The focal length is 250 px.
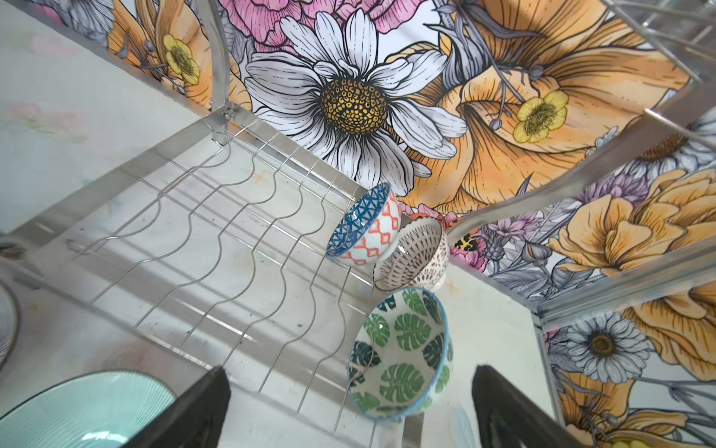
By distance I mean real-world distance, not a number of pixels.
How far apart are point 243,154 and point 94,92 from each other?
0.677ft

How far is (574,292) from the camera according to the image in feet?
1.690

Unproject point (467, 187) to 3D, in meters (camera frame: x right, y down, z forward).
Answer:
(0.197, -0.078, 0.425)

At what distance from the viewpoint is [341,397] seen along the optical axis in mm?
284

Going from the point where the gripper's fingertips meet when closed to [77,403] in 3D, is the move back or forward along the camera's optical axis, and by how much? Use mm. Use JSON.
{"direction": "forward", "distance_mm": 76}

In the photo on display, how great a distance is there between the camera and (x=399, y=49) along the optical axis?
0.321 meters

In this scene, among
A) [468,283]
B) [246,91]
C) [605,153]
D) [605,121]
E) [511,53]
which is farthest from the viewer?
[468,283]

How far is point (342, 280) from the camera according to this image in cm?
36.4

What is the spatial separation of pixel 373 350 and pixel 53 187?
0.388 meters

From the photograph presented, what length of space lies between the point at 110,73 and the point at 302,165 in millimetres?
321

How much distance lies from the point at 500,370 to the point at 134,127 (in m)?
0.648

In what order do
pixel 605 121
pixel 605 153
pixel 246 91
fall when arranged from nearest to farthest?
pixel 605 153 → pixel 605 121 → pixel 246 91

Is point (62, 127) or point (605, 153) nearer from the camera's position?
point (605, 153)

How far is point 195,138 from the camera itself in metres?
0.324

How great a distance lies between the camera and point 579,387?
18.35 inches

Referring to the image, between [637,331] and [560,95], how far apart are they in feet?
1.342

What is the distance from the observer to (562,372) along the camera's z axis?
0.502 meters

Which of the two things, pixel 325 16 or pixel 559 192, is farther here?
pixel 325 16

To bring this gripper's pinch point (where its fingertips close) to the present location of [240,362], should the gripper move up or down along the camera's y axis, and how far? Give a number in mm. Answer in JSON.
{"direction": "down", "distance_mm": 71}

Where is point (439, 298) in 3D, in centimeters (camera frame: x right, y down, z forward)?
(15.2, 9.7, 42.7)

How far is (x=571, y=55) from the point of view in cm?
28.5

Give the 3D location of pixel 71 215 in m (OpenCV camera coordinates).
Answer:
(-0.243, -0.019, 0.217)

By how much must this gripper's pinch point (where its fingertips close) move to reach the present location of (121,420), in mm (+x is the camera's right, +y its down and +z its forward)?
(-169, 76, 90)

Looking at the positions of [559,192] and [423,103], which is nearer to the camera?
[559,192]

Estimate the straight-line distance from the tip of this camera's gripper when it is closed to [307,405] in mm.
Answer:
212

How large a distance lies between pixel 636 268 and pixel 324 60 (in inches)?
24.28

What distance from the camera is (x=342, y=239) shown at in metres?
0.361
